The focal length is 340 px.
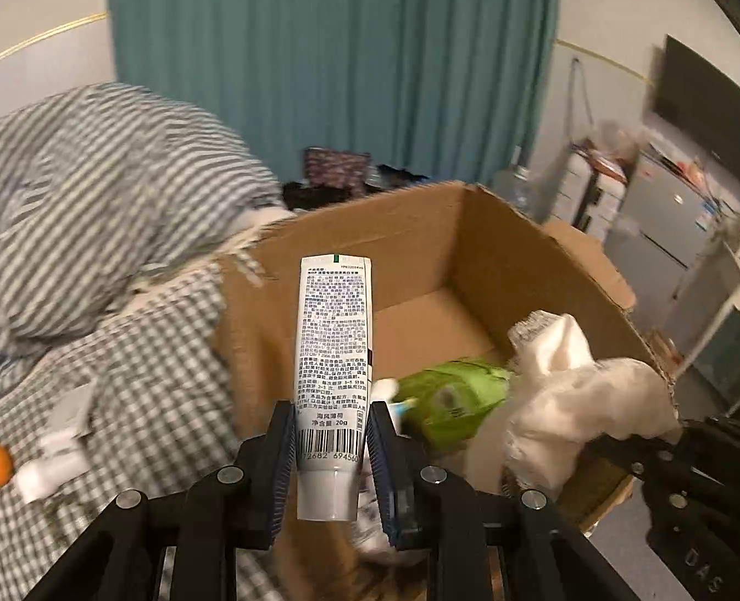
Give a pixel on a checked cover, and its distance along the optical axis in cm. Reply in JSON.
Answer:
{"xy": [134, 434], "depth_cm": 26.1}

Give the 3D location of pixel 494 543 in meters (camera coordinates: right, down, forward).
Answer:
(0.031, 0.055, 0.060)

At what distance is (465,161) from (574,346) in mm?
2019

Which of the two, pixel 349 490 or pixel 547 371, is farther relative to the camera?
pixel 547 371

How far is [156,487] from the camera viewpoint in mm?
228

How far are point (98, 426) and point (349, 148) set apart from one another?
2029 mm

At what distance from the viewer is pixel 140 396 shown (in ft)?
0.956

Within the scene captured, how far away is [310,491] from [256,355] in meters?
0.129

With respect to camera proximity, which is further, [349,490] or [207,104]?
[207,104]

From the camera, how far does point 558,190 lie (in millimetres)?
1193

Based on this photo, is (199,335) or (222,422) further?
(199,335)

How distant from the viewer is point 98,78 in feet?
2.236

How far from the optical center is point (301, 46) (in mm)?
1309

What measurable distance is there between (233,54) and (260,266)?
4.568 feet

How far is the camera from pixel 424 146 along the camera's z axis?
204.2 centimetres

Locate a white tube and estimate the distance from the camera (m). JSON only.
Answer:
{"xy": [332, 368], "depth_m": 0.122}

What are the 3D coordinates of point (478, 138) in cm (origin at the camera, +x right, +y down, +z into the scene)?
(65.9, -95.5, 177.2)

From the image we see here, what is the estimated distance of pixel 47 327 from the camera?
0.272 metres

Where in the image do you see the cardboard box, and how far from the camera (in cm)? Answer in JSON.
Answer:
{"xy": [398, 236], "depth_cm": 33.8}

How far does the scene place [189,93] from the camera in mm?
1053
